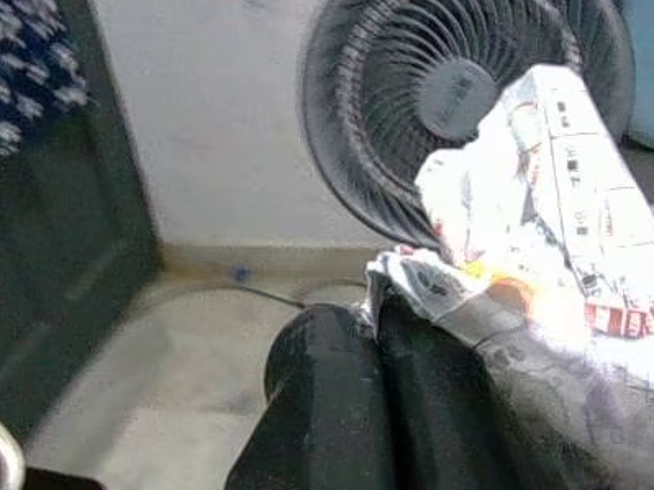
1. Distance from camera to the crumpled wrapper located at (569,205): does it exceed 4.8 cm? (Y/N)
Y
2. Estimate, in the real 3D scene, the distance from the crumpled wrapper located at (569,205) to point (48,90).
About 114.9 cm
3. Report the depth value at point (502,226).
About 10.2 cm
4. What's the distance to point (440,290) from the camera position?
About 8.0 cm
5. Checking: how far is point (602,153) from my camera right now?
About 10.9 cm
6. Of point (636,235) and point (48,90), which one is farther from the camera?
Point (48,90)
